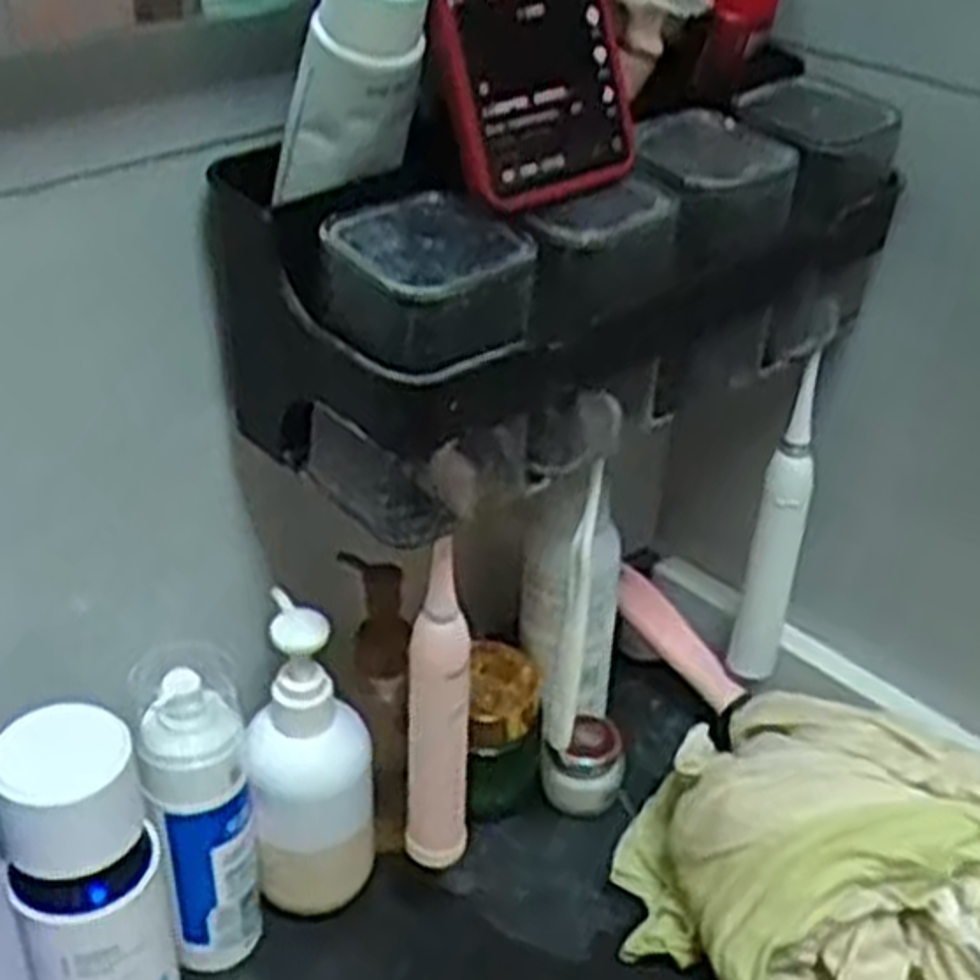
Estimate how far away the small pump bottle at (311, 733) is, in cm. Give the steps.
Edges: (306, 606), (312, 916)
True size across the line of sight ~ 13.7 cm
Apparent size = sqrt((312 - 306)**2 + (916 - 606)**2) = 310 px
Focal length ~ 1340 px
Distance = focal length * true size / apparent size = 1340 * 13.7 / 310 = 59.2 cm
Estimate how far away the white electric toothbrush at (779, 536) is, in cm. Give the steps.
Edges: (817, 351), (746, 681)
True size across the line of sight ~ 16.7 cm
Apparent size = sqrt((817 - 746)**2 + (681 - 351)**2) = 338 px
Distance = focal length * true size / apparent size = 1340 * 16.7 / 338 = 66.2 cm
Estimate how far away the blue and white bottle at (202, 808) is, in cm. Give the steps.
Edges: (179, 643), (217, 972)
True size across the line of sight ~ 14.1 cm
Apparent size = sqrt((217 - 179)**2 + (972 - 643)**2) = 331 px
Distance = focal length * true size / apparent size = 1340 * 14.1 / 331 = 57.1 cm
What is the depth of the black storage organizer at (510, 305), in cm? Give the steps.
Edges: (213, 292), (898, 201)
True size across the line of sight ~ 27.1 cm
Apparent size = sqrt((898 - 213)**2 + (292 - 201)**2) = 691 px
Distance = focal length * true size / apparent size = 1340 * 27.1 / 691 = 52.6 cm
